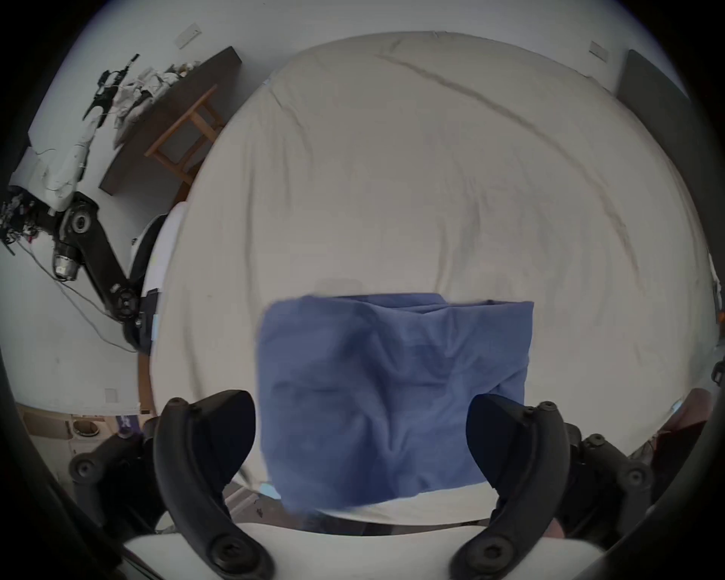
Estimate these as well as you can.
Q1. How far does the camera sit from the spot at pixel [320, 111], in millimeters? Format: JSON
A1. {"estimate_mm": 308}

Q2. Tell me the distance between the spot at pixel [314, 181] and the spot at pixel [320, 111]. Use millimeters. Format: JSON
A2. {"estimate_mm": 204}

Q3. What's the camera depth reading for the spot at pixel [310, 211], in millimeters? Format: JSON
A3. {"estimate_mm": 242}

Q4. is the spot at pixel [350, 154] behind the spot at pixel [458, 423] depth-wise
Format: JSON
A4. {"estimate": true}

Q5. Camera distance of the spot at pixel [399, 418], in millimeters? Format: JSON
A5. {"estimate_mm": 165}

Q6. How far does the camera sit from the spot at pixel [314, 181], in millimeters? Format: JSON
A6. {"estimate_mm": 254}

